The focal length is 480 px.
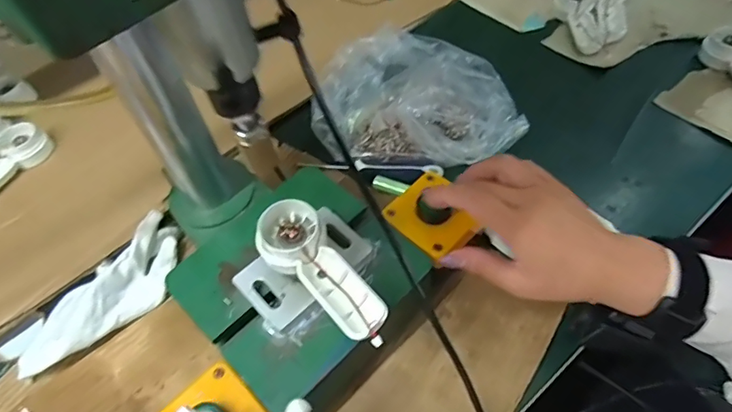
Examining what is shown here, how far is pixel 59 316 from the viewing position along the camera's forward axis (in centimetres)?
41.6

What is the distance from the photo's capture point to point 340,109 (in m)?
0.533

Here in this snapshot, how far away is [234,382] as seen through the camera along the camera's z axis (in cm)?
34.1

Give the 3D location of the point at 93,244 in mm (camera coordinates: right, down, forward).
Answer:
(-265, 38, 472)

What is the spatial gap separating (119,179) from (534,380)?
1.462 ft

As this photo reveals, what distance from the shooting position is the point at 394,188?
48.7 cm

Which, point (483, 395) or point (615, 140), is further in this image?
point (615, 140)

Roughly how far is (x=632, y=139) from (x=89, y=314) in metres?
0.566

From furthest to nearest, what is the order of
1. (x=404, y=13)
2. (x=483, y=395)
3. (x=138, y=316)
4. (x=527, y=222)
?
1. (x=404, y=13)
2. (x=138, y=316)
3. (x=483, y=395)
4. (x=527, y=222)

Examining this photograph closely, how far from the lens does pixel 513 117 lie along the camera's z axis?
19.38 inches

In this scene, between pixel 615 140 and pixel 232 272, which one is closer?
pixel 232 272

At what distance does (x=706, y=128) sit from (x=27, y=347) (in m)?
0.683

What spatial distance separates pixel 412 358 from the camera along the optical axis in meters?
0.396

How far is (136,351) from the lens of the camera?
1.360 feet

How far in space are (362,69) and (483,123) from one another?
0.149 metres

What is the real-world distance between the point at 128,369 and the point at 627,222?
460mm

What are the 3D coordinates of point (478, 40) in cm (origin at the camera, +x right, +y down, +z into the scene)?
(14.5, -21.3, 62.5)

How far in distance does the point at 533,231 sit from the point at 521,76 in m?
0.295

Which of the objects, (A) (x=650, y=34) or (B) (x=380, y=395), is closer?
(B) (x=380, y=395)

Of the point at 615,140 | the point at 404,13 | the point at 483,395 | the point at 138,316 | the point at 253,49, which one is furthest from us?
the point at 404,13

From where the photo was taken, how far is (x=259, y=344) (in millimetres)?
354

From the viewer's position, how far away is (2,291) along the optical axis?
44.6 cm

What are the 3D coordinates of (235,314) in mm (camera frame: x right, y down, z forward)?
(-99, 83, 368)
